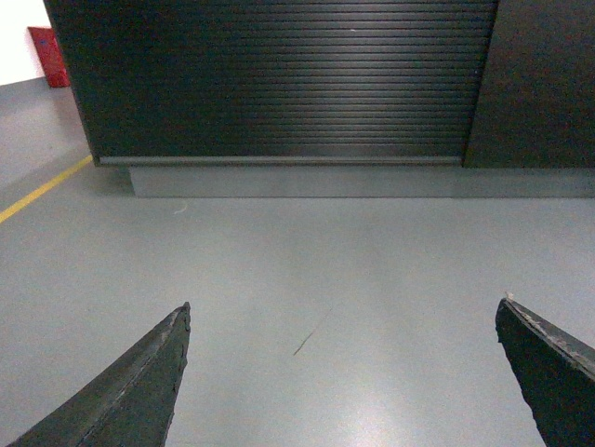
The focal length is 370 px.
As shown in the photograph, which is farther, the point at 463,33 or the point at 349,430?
the point at 463,33

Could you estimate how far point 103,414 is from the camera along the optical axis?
0.214 ft

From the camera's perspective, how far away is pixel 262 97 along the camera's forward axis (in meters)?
1.245

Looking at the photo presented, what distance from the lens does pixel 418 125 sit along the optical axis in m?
1.278

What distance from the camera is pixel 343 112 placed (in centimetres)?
126.3

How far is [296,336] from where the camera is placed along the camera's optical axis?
0.865 meters

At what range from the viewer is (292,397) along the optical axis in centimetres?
72.8

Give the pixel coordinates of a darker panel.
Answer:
(544, 84)

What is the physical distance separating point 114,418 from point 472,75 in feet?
4.492

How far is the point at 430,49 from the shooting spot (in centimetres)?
116.4

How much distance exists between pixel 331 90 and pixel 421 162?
412 mm

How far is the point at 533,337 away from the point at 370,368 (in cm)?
75.1

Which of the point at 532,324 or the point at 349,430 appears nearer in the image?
the point at 532,324

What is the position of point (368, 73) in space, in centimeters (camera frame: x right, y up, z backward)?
(20.3, 51.0, -120.1)

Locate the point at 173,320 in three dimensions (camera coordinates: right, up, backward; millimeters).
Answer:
(-32, -22, -91)

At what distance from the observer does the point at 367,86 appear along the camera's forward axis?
122.0 cm

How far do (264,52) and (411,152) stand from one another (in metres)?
0.598
